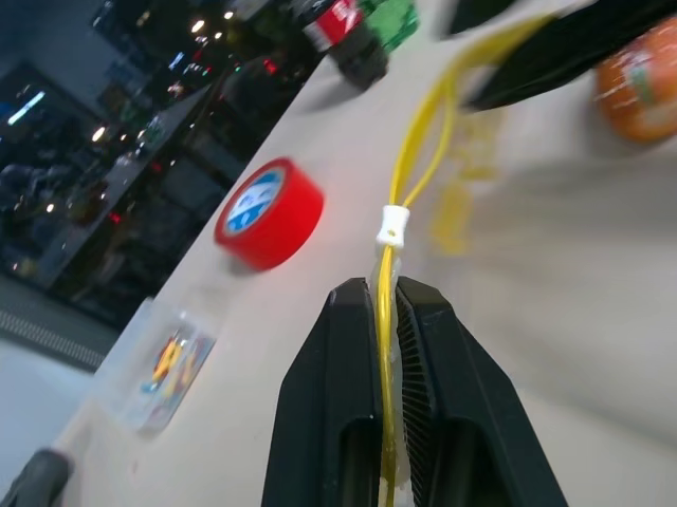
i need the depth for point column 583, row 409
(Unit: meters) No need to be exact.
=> 0.16 meters
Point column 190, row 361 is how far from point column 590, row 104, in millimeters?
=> 364 millimeters
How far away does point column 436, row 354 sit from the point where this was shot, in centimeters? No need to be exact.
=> 7 centimeters
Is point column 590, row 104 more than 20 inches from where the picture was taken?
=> No
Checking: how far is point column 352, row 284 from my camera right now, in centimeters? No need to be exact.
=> 9 centimeters
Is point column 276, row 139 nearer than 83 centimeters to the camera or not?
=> Yes
